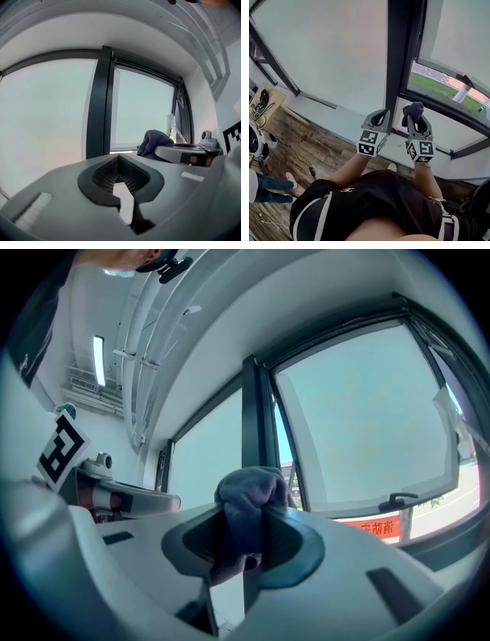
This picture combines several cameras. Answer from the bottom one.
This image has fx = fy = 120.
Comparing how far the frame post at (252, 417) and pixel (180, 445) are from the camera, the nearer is the frame post at (252, 417).
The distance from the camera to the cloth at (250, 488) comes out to 9 cm.
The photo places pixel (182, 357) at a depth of 57 cm.
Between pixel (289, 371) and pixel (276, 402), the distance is 20 cm.
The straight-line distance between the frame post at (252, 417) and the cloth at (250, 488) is 34 cm.
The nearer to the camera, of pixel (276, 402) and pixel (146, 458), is pixel (276, 402).
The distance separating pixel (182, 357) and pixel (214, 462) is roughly 76 cm.
